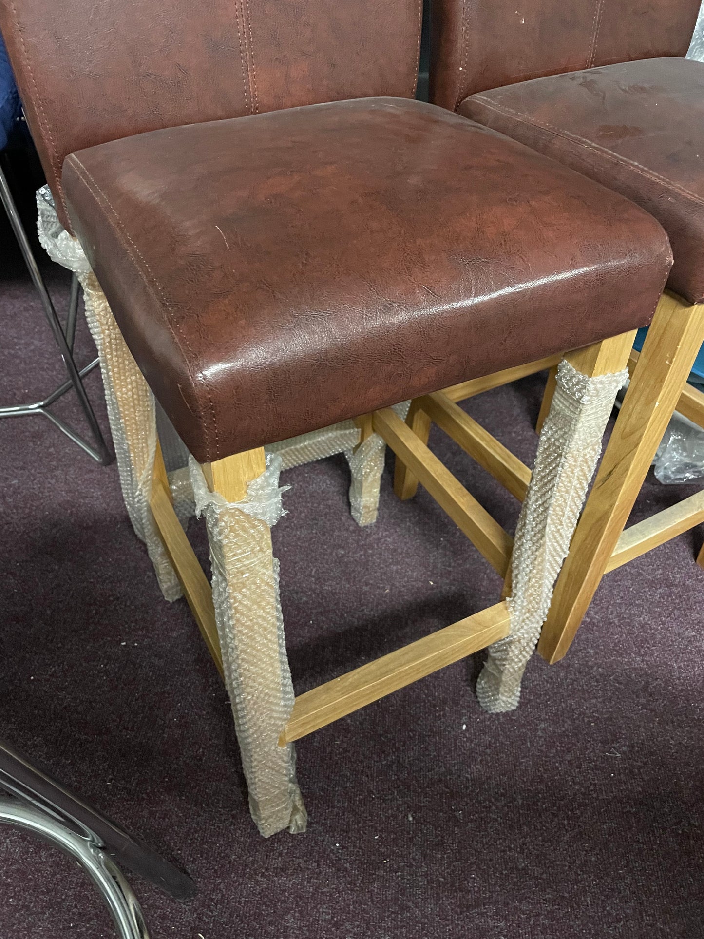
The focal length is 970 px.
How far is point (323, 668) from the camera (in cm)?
124.3
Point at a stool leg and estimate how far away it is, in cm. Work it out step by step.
Position in the image: (253, 626)
Edges: (233, 457), (275, 832)
Span in pixels = √((275 − 233)² + (832 − 457)²) = 377 px
True span ≈ 34.1 cm
Depth = focal length × true span ÷ span in pixels = 970 × 34.1 ÷ 377 = 87.7 cm
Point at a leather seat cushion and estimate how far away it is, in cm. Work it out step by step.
Position in the image: (349, 263)
Edges: (96, 268), (668, 254)
Span in pixels = √((668 − 96)² + (268 − 254)²) = 572 px
True span ≈ 46.6 cm
Depth = focal length × true span ÷ span in pixels = 970 × 46.6 ÷ 572 = 79.0 cm
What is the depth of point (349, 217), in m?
0.787
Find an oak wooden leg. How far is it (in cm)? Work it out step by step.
Position in the image: (553, 507)
Edges: (494, 710), (603, 341)
Span in pixels = √((603 − 494)² + (710 − 341)²) = 385 px
True span ≈ 39.6 cm
Depth = focal length × true span ÷ span in pixels = 970 × 39.6 ÷ 385 = 99.8 cm
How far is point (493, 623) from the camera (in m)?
1.063
